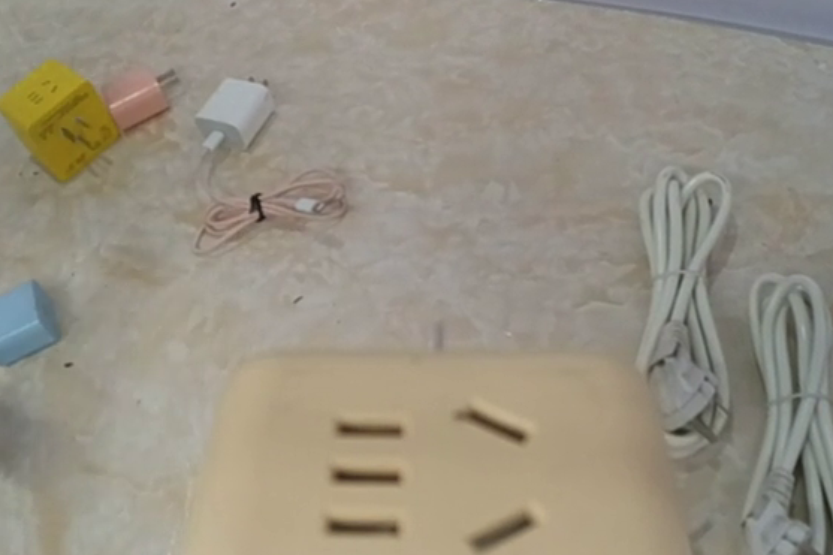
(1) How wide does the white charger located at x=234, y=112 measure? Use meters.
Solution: I'd say 0.045 meters.
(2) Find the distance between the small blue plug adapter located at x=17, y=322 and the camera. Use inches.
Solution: Somewhere near 17.1 inches.
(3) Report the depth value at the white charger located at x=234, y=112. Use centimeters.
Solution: The white charger located at x=234, y=112 sits about 52.3 centimeters away.
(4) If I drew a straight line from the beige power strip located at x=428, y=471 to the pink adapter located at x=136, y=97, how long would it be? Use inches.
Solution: Looks like 21.1 inches.
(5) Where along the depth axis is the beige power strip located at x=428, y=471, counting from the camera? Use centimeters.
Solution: About 7.7 centimeters from the camera.
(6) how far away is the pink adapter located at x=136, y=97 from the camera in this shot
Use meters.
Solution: That's 0.554 meters.
